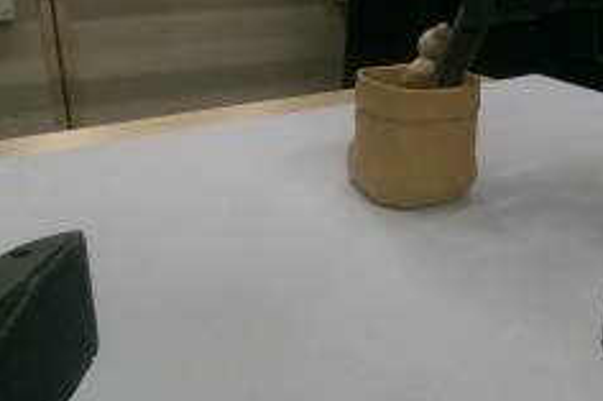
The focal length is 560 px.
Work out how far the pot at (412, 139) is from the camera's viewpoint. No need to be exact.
33cm

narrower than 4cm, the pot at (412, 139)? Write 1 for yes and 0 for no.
0

